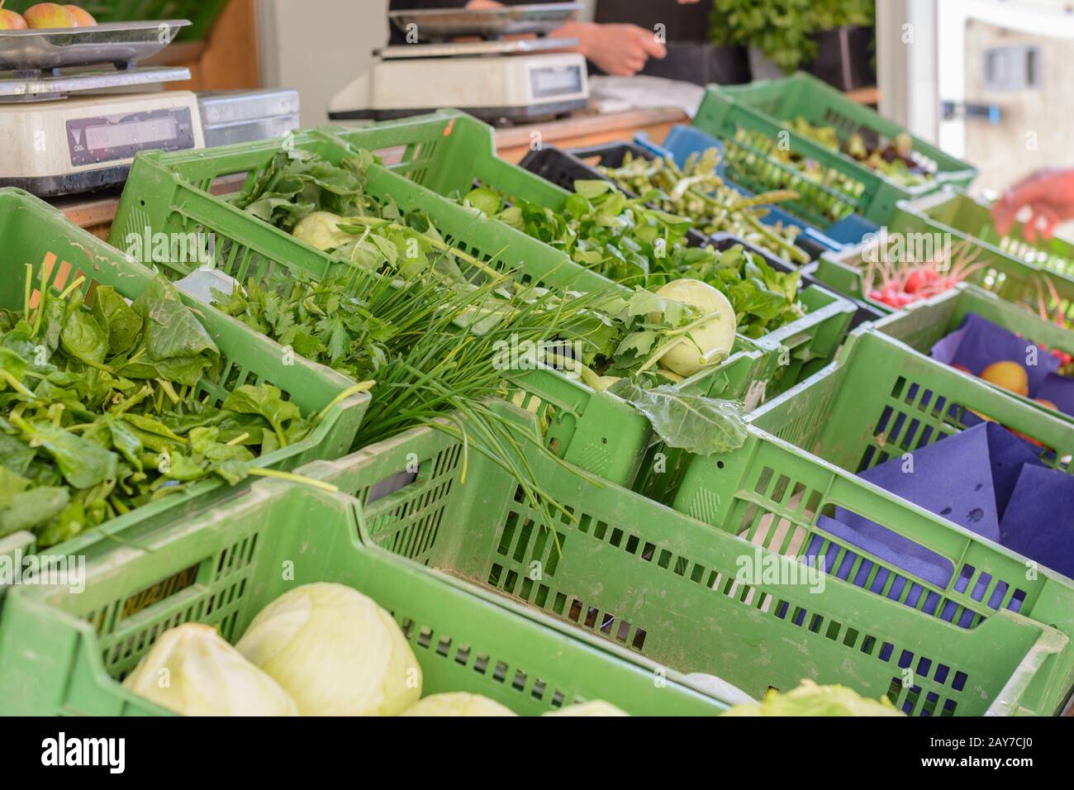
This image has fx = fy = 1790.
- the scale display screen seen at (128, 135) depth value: 1.991 m
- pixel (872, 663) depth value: 1.654 m
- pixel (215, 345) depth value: 1.630 m
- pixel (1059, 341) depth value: 2.442 m
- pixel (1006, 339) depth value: 2.431 m
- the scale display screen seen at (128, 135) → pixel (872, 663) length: 0.996 m
